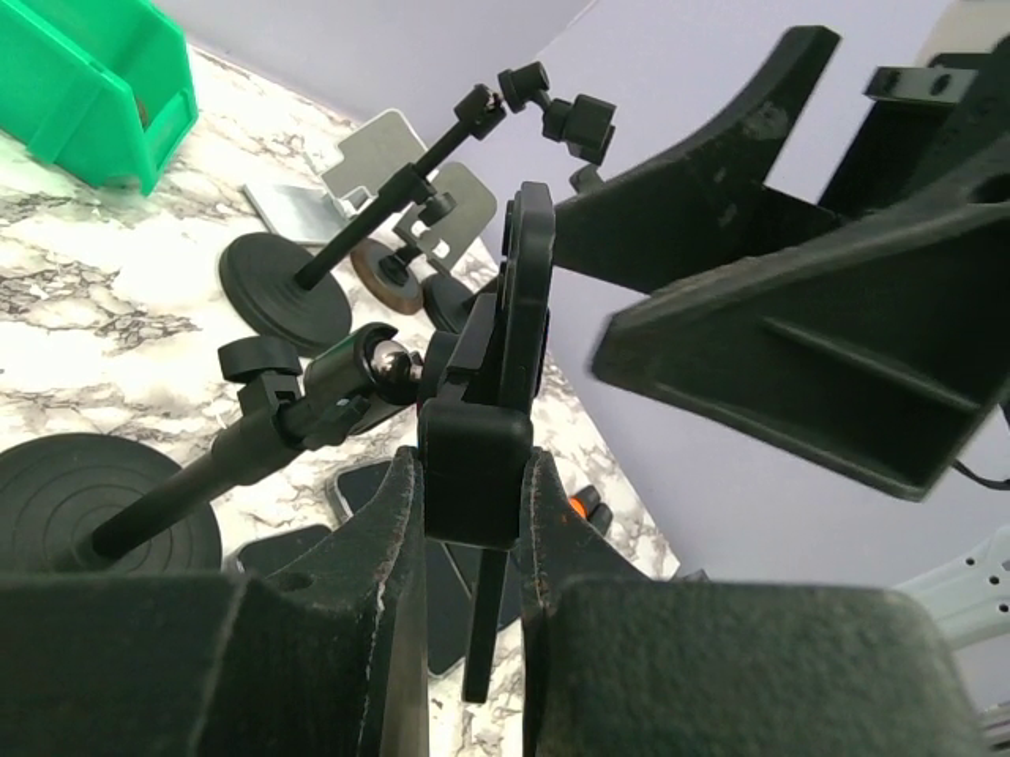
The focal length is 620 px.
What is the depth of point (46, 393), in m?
0.302
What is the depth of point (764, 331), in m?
0.127
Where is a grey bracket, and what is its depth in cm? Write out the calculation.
Pixel: (444, 243)
Edges: (422, 249), (477, 180)
Apparent span = sqrt((477 - 422)^2 + (249 - 180)^2) = 88 px
Actual span ≈ 8.7 cm
Distance = focal length * actual span / apparent span = 620 * 8.7 / 88 = 61.3 cm
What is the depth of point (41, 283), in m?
0.332
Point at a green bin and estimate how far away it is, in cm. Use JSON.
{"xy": [97, 82], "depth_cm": 34.4}
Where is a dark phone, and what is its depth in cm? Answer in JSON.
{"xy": [352, 489], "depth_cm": 41.3}
